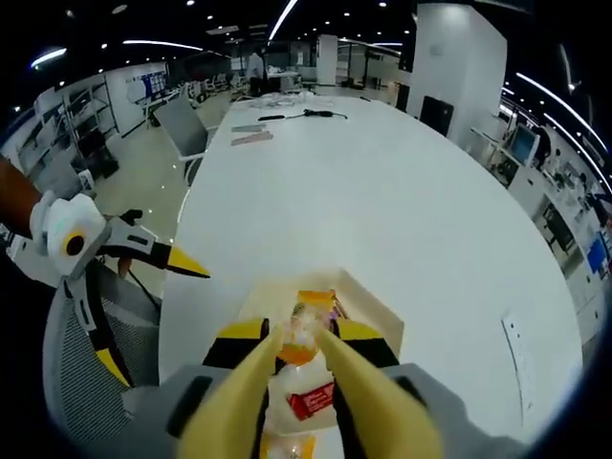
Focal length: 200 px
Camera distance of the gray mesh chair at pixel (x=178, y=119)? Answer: 96.9 cm
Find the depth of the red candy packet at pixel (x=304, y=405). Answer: 16.1 cm
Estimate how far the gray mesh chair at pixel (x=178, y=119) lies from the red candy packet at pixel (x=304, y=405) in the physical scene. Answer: 146.7 cm
